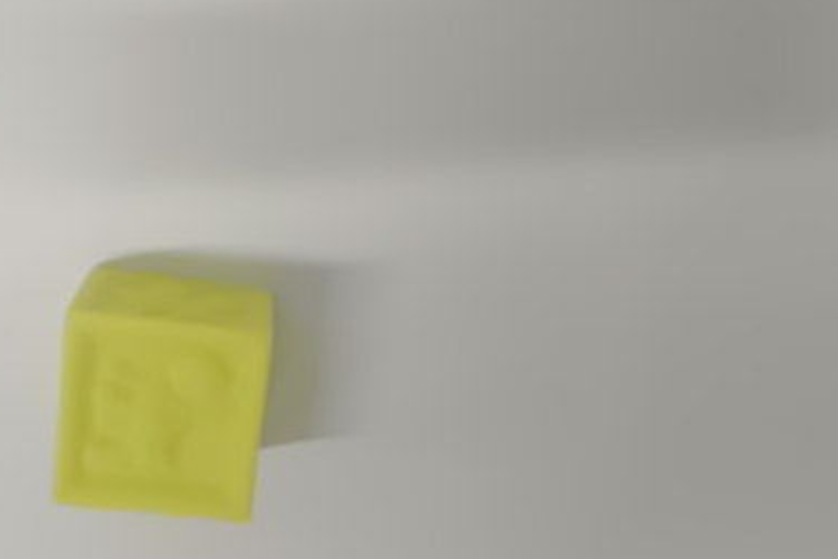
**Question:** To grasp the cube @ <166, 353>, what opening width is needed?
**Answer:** ~53 millimetres.

